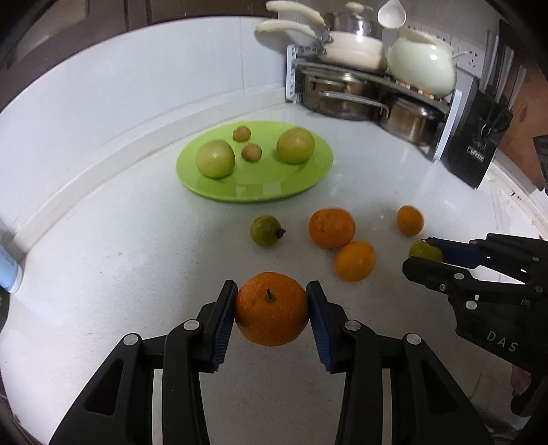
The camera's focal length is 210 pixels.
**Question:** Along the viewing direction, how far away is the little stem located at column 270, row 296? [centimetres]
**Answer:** 9.6 centimetres

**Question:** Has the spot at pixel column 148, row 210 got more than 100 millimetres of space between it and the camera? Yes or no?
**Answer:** yes

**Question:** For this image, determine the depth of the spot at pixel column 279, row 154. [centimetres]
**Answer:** 26.9 centimetres

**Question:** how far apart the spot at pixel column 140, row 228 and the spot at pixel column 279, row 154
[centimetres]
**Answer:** 20.0 centimetres

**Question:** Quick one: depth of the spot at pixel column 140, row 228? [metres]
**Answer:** 0.216 metres

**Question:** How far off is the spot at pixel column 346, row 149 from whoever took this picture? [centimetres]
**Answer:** 32.6 centimetres

